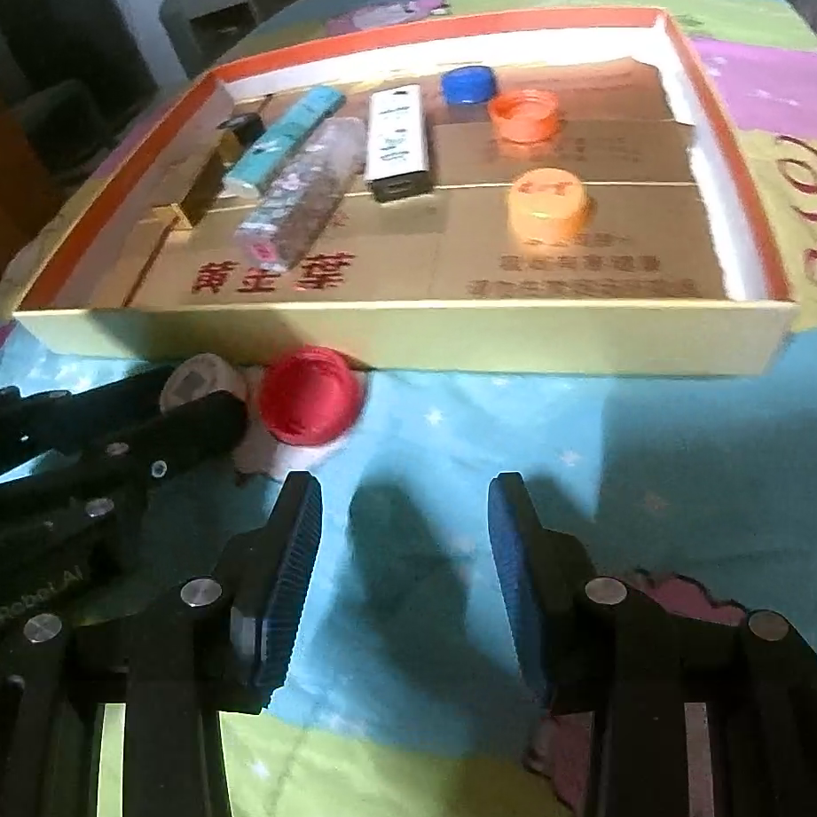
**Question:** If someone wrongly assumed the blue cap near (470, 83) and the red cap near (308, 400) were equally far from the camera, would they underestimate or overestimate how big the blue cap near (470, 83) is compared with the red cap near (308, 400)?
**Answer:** underestimate

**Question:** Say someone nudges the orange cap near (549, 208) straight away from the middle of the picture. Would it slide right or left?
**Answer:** right

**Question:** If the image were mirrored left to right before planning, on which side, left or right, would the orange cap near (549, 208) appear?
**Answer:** left

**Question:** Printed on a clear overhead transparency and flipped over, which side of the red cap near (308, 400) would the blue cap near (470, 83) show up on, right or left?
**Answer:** left

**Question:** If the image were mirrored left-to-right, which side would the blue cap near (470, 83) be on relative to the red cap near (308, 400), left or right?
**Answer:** left

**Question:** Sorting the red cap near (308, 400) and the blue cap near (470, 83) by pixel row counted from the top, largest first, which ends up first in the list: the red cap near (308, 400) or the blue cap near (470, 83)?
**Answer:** the red cap

